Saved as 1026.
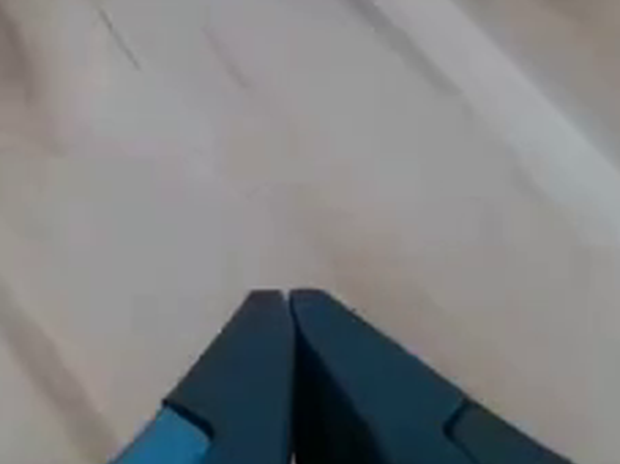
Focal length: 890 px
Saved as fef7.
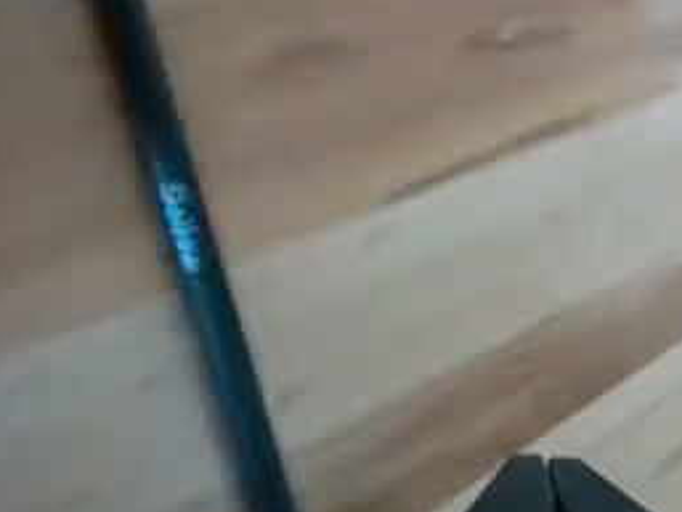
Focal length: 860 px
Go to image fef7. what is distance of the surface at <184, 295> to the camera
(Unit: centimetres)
11.6 cm.
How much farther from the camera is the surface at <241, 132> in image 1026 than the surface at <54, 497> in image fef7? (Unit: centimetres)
4.5 cm.
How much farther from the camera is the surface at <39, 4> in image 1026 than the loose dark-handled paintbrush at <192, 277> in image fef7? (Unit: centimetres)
3.7 cm.
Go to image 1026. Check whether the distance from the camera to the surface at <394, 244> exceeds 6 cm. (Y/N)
Y.
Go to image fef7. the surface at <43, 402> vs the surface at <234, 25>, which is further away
The surface at <234, 25>.
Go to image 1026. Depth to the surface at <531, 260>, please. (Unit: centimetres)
14.2 cm.
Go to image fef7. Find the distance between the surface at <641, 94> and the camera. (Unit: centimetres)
16.6 cm.
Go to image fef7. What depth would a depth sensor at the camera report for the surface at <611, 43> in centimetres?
16.6 cm.
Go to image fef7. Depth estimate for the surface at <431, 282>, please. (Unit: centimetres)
13.3 cm.
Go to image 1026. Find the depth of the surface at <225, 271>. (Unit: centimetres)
14.6 cm.
